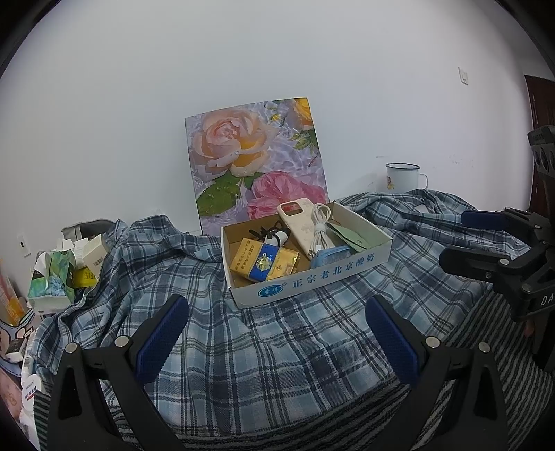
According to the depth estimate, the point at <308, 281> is 26.3 centimeters from the camera.
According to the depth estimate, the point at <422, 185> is 51.1 centimeters from the camera.
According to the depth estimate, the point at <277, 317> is 23.9 centimeters from the camera.
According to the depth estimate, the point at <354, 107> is 51.9 centimeters from the camera.
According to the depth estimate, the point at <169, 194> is 49.7 centimeters from the camera.
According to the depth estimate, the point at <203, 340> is 21.7 centimeters from the camera.
